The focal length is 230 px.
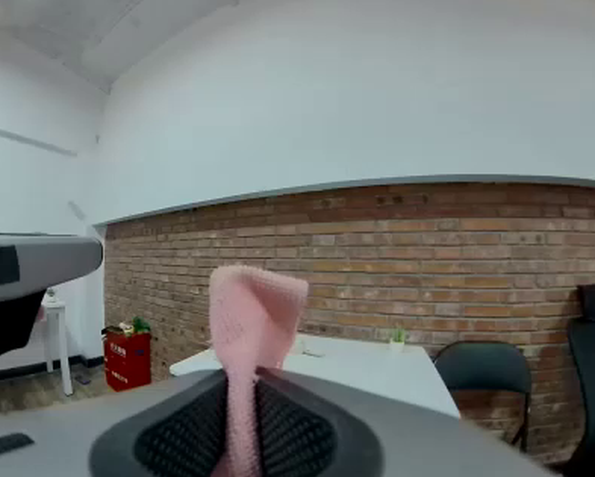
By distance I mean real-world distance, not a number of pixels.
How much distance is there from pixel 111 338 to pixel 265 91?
6.566 ft

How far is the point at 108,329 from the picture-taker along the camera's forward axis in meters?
1.29

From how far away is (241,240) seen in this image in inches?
48.63

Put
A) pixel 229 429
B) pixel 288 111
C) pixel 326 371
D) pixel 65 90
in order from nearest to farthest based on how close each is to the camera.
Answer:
pixel 229 429, pixel 326 371, pixel 288 111, pixel 65 90

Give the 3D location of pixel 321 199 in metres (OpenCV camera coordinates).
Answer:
(0.119, -0.189, 1.121)

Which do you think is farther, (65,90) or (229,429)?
(65,90)

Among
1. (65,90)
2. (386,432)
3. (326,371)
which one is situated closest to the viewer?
(386,432)

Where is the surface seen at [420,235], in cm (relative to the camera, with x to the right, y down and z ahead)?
(52.7, -1.7, 97.1)

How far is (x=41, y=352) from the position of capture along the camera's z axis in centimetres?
105.6

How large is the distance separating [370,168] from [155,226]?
1470 mm

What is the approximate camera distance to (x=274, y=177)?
41.30 inches

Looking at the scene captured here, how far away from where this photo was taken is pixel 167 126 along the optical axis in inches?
53.22

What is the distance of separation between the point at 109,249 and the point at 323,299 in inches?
78.28

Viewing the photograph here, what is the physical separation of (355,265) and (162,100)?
1769mm

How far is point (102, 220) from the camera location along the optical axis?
1.53 meters

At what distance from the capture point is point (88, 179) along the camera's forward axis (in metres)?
1.65

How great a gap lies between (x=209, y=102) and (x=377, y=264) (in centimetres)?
131.6

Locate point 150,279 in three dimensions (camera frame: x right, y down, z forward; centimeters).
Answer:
(-107.6, 30.0, 143.9)

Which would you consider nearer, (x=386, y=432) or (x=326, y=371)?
(x=386, y=432)

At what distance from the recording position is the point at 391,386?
0.57 meters

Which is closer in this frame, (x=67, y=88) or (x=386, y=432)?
(x=386, y=432)

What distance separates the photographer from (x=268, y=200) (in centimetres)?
120.8

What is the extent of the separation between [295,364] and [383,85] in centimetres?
118.0
